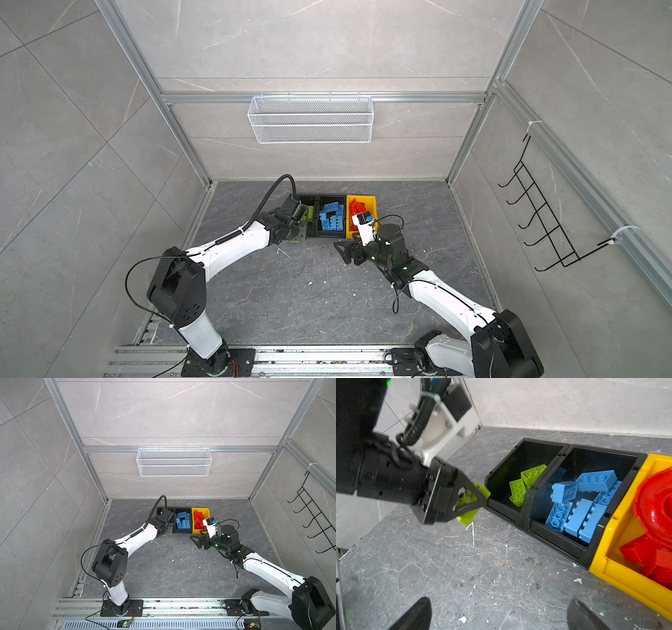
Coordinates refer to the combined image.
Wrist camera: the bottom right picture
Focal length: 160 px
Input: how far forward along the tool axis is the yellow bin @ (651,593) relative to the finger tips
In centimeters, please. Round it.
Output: 6 cm.
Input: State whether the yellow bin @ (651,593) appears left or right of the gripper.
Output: Right.
